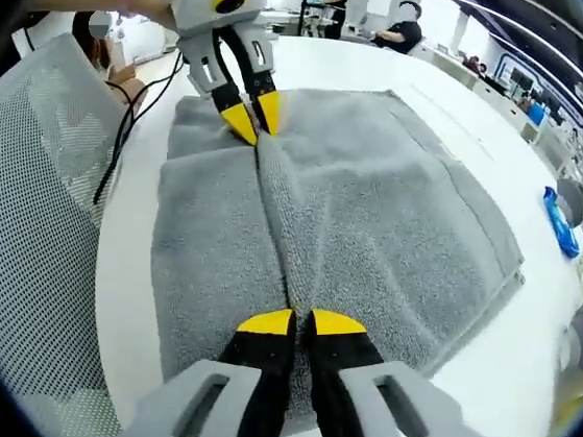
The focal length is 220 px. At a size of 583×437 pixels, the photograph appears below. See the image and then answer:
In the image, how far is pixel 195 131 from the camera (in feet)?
0.696

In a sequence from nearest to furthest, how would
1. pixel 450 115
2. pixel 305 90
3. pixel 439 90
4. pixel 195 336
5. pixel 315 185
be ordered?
pixel 195 336 < pixel 315 185 < pixel 305 90 < pixel 450 115 < pixel 439 90

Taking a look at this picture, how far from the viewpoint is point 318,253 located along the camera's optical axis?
0.454ft

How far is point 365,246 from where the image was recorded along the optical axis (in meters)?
0.145

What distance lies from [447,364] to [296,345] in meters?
0.116

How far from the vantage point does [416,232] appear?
0.519 ft

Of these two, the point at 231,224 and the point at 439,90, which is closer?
the point at 231,224

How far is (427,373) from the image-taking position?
0.094 metres

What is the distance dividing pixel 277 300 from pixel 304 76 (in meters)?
0.364

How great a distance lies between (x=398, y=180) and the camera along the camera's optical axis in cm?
18.6

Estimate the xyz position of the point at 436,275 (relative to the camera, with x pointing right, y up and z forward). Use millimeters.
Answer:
(108, -44, 136)

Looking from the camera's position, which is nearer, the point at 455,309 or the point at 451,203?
the point at 455,309

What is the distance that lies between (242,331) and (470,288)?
0.169 meters

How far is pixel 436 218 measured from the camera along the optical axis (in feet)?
0.547

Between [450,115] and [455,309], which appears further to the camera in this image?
[450,115]

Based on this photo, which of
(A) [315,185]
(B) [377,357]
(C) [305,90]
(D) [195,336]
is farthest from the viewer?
(C) [305,90]

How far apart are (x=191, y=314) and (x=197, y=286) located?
18mm

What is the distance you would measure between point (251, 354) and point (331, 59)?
0.568 metres

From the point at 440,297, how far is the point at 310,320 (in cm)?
9.9

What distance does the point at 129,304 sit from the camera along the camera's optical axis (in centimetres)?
11.3

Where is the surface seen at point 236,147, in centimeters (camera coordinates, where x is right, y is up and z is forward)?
(-5.2, 6.7, 19.6)

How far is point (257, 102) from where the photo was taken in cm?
18.6

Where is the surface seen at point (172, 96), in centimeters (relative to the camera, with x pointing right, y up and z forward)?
(-18.9, 19.0, 27.1)
